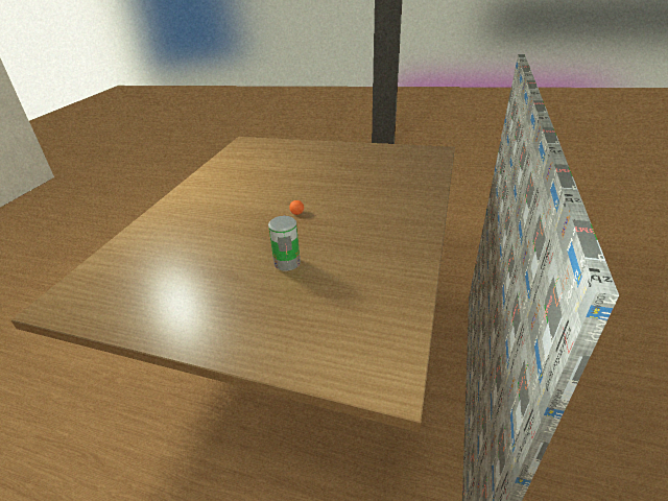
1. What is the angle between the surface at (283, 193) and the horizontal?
0 deg
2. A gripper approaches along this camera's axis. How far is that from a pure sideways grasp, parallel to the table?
35 deg
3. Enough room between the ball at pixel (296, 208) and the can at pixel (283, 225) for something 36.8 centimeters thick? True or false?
false
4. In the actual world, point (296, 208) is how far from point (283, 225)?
26.2 centimeters
